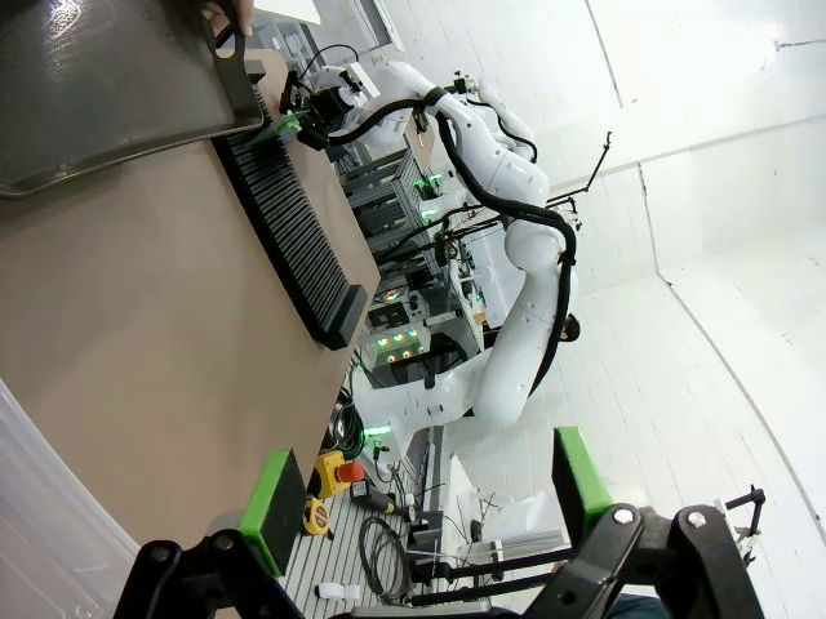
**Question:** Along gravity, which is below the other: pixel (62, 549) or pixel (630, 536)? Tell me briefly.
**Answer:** Pixel (62, 549) is lower.

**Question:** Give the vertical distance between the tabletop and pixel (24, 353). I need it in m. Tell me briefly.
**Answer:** Its height is 0.000 m.

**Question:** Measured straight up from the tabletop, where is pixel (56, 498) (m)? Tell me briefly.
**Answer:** It's 0.071 m up.

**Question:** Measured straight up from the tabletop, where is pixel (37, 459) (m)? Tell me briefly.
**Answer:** Its height is 0.086 m.

